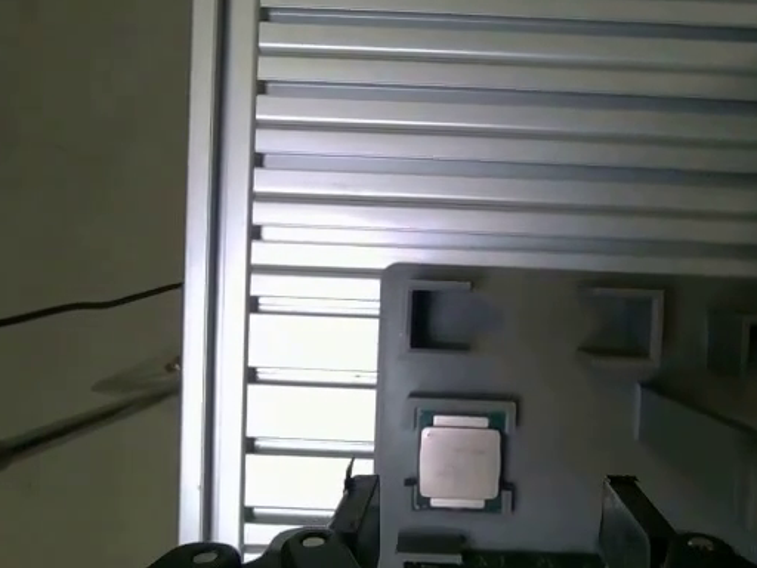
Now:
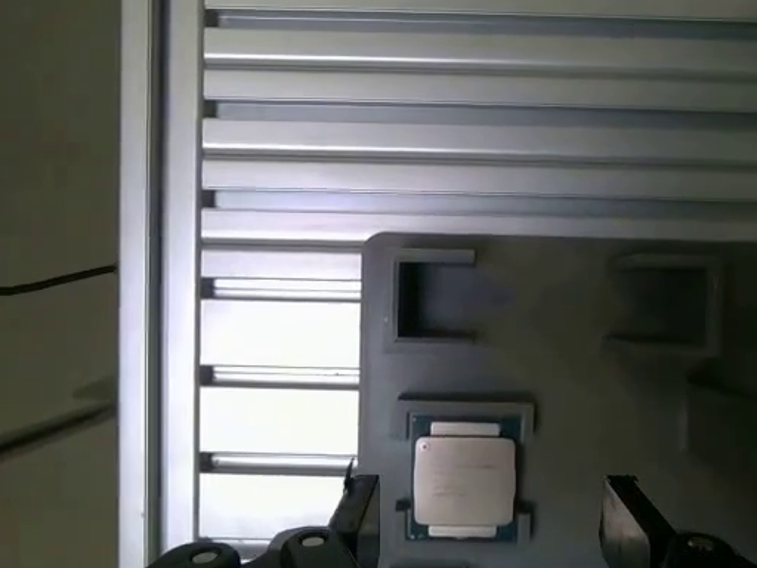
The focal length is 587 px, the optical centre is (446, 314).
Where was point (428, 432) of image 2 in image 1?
[431, 423]
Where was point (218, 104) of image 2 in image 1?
[266, 155]
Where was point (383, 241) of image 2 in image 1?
[398, 270]
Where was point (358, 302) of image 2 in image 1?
[377, 318]
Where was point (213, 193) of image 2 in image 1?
[261, 227]
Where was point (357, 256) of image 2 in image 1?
[377, 281]
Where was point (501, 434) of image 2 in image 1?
[490, 426]
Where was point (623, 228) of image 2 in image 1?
[592, 262]
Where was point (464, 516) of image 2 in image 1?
[459, 491]
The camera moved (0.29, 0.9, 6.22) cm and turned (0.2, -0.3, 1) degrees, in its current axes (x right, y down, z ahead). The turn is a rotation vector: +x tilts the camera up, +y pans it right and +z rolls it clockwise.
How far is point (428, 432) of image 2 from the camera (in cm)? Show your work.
Same point in image 1: (431, 423)
Lens distortion: small
Without the rotation = (431, 423) rotated by (-0.2, 0.3, -1) degrees = (436, 425)
Shift in x = 436 - 428 = 8 px, too small to triangulate
Depth by eye ≈ 24.5 cm
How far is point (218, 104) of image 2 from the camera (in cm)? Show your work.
Same point in image 1: (266, 155)
Lens distortion: small
Without the rotation = (266, 155) rotated by (-0.2, 0.3, -1) degrees = (267, 161)
Shift in y = 161 - 104 = 57 px
Pixels from centre = 161 - 314 = -153 px
Depth = (focal length · move down - pixels from centre · move ahead) / shift = (587 · 0.9 - (-153) · 6.22) / 57 = (528.3 - (-951.66)) / 57 = 1479.96 / 57 = 26.0 cm
